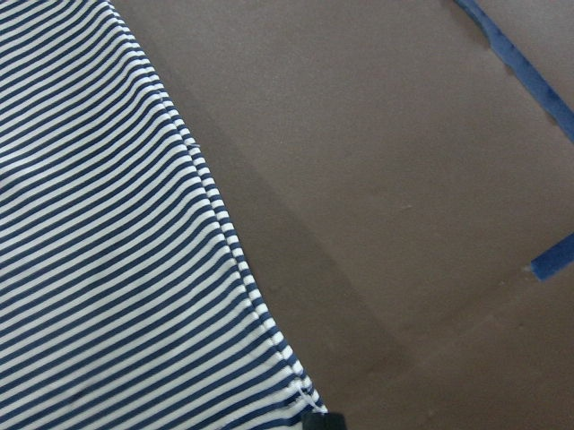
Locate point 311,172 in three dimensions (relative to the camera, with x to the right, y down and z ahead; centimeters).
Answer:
(1.2, -2.1, 20.9)

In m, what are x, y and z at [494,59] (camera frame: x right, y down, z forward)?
(0.107, -0.080, 0.214)

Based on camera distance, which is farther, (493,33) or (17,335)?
(493,33)

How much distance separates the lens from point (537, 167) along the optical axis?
7.90 inches

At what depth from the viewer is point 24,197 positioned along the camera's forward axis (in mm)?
206

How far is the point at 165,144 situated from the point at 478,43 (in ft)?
0.56

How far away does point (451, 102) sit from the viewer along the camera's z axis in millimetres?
211

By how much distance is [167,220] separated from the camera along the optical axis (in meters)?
0.19

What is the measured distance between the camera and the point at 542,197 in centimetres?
19.8

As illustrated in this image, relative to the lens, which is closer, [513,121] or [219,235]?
[219,235]

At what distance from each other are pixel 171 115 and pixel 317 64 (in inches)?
3.20

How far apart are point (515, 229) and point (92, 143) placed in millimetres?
211

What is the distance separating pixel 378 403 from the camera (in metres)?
0.18

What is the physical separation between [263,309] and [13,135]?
0.533 feet

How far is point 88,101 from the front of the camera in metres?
0.22

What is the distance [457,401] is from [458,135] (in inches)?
4.91

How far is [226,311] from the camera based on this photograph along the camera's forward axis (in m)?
0.18

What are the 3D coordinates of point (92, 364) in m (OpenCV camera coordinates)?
(-0.086, 0.066, 0.182)

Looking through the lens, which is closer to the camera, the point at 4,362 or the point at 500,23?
the point at 4,362

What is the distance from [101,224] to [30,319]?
0.05m

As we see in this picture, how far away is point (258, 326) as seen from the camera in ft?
0.57
